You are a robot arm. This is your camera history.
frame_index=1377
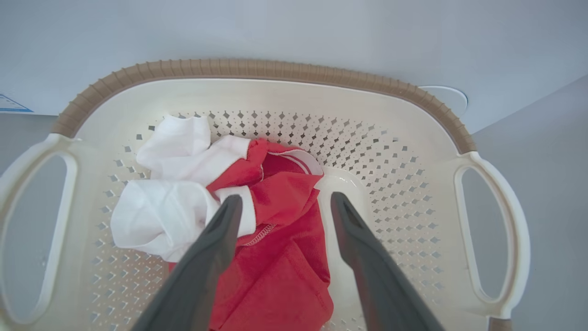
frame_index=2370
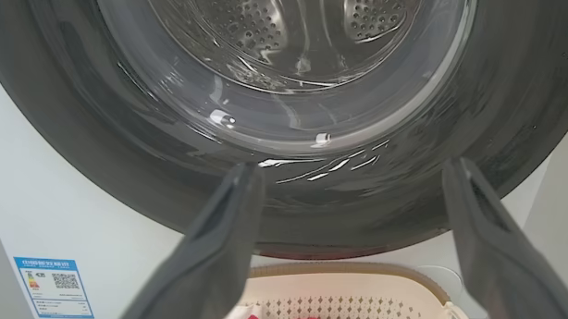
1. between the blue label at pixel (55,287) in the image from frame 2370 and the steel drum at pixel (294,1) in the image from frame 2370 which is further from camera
the blue label
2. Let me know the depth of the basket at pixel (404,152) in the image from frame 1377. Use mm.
~173 millimetres
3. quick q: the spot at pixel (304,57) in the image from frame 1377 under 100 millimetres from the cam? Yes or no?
no
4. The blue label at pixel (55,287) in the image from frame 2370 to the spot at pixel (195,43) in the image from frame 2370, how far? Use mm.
~336 millimetres
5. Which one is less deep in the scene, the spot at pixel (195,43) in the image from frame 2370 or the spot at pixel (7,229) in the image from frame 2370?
the spot at pixel (195,43) in the image from frame 2370
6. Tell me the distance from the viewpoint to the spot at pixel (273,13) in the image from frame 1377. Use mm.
~120 millimetres
